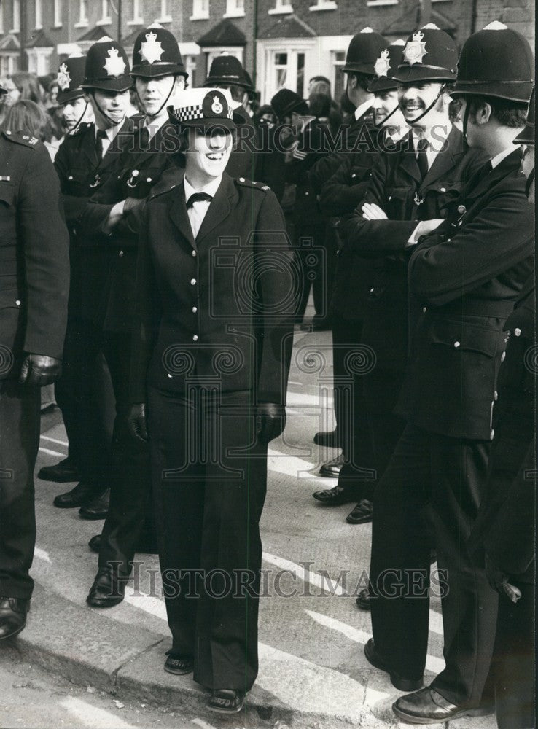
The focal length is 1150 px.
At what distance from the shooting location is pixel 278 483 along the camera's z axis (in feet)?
20.5

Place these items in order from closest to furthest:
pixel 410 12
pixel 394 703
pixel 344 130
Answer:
pixel 394 703 < pixel 410 12 < pixel 344 130

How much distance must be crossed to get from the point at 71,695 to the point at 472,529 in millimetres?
1694

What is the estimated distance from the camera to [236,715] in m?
4.07

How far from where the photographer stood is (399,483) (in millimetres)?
4070

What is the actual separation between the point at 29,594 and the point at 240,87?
133 inches

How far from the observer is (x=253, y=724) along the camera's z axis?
4.05 m

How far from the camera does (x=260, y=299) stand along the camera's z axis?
13.4ft

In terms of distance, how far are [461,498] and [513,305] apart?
0.67 m

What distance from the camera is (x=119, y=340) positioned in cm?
535

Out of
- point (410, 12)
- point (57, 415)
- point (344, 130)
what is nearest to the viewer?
point (410, 12)

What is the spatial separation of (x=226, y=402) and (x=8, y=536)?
1274 mm

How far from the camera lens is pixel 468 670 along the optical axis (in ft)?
12.7

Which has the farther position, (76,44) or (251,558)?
(76,44)

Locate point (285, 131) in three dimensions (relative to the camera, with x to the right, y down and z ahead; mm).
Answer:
(130, -1842, 9094)

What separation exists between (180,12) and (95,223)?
1144mm

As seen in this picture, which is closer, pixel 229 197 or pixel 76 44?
pixel 229 197

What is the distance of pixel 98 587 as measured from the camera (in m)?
4.90

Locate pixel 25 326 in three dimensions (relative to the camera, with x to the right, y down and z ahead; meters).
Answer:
(-1.00, -0.15, 4.73)

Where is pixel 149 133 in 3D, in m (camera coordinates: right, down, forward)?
(-0.54, -1.05, 5.24)

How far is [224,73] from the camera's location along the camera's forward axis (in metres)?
6.49

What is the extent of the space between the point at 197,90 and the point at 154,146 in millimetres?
1194

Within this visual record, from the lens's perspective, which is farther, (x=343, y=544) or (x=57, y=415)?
(x=57, y=415)
